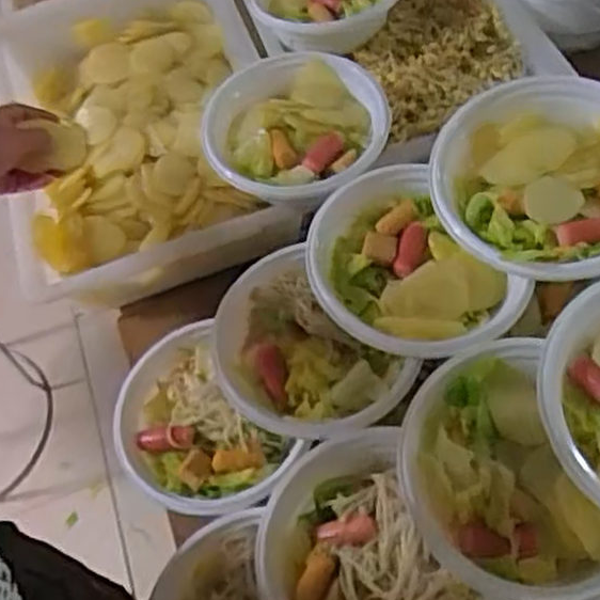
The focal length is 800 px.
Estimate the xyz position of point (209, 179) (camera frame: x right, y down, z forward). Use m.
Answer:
(-0.097, -0.130, 0.861)

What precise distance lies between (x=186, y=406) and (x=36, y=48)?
1.989ft

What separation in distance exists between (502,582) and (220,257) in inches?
17.33

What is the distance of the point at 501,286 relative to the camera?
61.3 cm

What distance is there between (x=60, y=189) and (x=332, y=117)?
303 mm

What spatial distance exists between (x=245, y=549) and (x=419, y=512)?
0.638ft

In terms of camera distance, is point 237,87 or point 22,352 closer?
point 237,87

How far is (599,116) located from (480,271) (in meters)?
0.151

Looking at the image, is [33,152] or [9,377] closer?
[33,152]

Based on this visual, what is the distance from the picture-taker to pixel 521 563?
50.1 cm

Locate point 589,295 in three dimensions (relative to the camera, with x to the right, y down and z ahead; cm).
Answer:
(18.8, -0.3, 50.5)

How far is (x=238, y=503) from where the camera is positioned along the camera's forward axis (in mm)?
665

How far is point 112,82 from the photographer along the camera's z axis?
1003 millimetres

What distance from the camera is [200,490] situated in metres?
0.680

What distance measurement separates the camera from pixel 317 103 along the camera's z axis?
803 mm

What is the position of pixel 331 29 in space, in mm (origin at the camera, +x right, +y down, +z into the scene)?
(36, -313, 898)

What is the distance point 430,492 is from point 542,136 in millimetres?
289

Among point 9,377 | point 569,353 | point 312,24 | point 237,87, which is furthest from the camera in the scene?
point 9,377

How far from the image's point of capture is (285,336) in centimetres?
67.4

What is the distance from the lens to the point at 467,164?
63.7cm

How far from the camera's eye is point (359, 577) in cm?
56.9

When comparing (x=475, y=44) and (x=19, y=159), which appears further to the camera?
(x=475, y=44)

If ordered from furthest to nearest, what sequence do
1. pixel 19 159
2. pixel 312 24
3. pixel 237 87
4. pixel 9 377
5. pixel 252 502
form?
pixel 9 377
pixel 312 24
pixel 237 87
pixel 19 159
pixel 252 502
